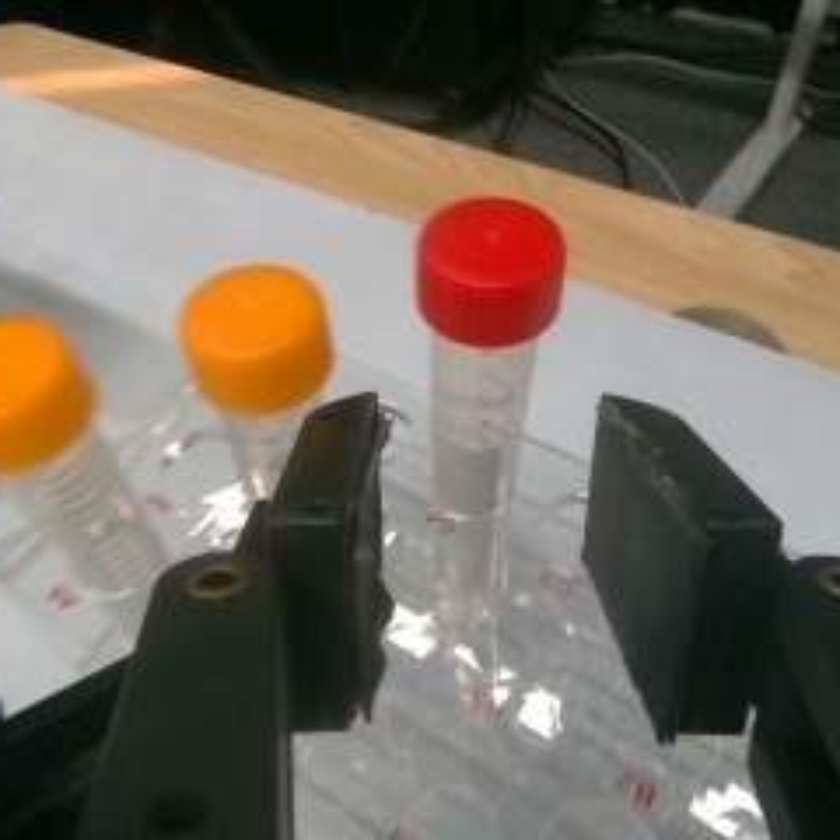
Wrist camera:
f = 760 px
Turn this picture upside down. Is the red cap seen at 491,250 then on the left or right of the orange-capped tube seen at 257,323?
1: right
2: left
2
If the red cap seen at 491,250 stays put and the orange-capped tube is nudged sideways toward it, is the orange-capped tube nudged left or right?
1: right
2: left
1
